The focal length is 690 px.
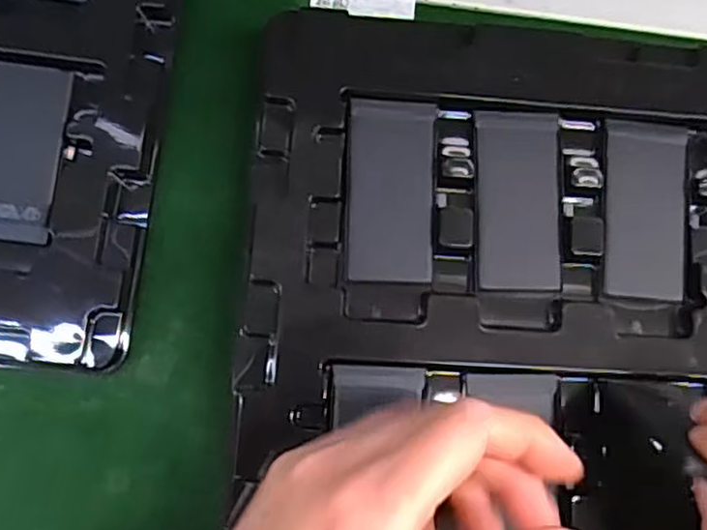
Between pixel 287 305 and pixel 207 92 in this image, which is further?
pixel 207 92

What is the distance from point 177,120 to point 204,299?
82mm

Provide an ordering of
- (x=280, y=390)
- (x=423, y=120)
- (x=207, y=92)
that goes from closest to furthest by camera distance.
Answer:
(x=280, y=390)
(x=423, y=120)
(x=207, y=92)

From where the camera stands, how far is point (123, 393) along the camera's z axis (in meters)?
0.300

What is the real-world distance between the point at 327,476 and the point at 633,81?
0.217m

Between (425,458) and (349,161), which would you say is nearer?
(425,458)

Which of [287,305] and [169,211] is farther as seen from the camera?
[169,211]

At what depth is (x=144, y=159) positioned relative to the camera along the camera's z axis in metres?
0.305

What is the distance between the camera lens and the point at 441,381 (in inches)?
10.91

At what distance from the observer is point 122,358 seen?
0.299m

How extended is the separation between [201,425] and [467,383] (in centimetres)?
11.8

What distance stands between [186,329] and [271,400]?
0.210 feet

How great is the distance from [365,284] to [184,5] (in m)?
0.158

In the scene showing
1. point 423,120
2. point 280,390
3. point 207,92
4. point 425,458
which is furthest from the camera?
point 207,92

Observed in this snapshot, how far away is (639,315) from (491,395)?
0.237ft

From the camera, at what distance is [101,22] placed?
12.17 inches

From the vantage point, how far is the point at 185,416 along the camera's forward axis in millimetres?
304

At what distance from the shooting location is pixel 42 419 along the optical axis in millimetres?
296

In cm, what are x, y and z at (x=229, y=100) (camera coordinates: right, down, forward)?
(-5.8, -7.7, 32.7)

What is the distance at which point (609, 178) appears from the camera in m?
0.294

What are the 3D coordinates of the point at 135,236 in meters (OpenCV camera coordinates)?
(-0.094, -0.012, 0.305)

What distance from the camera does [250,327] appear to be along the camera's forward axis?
275 mm

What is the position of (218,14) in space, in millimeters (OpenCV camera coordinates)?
(-64, -118, 329)
